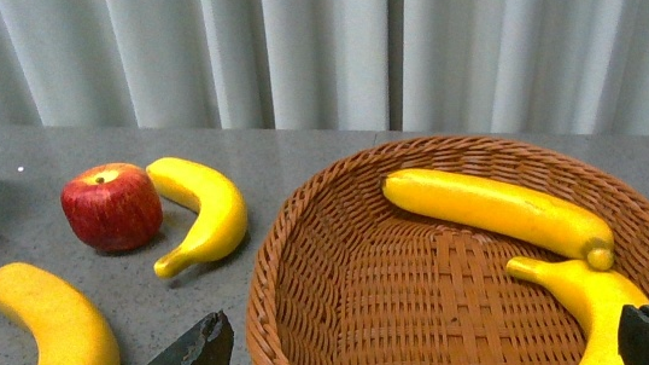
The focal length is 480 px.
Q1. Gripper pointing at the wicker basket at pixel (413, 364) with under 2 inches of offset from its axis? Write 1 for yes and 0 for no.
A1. 0

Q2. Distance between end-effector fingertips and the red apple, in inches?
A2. 13.2 inches

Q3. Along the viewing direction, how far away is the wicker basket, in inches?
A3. 10.8 inches

